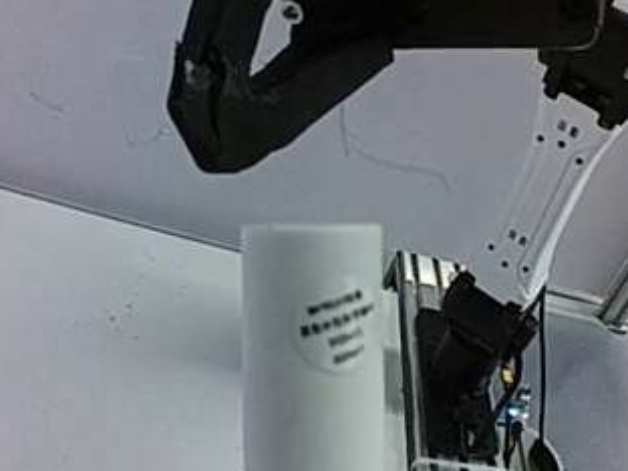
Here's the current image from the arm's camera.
From where the camera stands, is the surface at (61, 369) or the surface at (101, 288) closer? Answer: surface at (61, 369)
whether the surface at (463, 135) is farther from the viewer than the surface at (343, 278)
True or false? Answer: true
Measure how far the surface at (343, 278) and the surface at (188, 377) are from each other. [cm] Number only. Answer: 57.1
What is the distance between the camera and the surface at (188, 377)? [cm] Number only. Answer: 61.6
